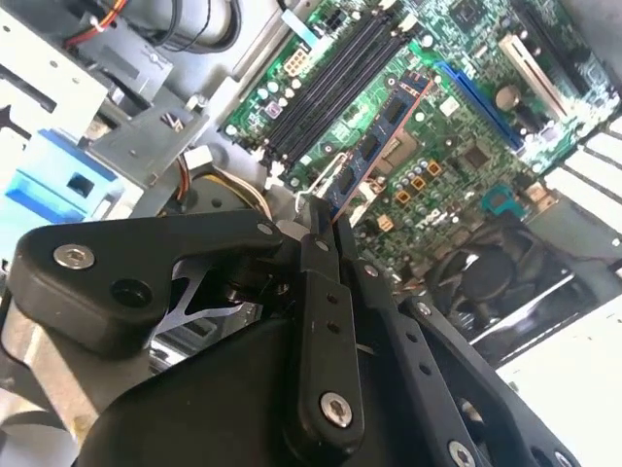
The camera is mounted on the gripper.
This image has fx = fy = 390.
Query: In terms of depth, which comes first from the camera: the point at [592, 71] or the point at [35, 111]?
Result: The point at [35, 111]
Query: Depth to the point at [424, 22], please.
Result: 292 mm
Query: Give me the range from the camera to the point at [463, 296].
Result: 299 mm
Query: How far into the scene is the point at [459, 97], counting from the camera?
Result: 320 mm
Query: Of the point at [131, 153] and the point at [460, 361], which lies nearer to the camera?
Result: The point at [460, 361]
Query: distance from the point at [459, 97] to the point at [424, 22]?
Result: 67 mm
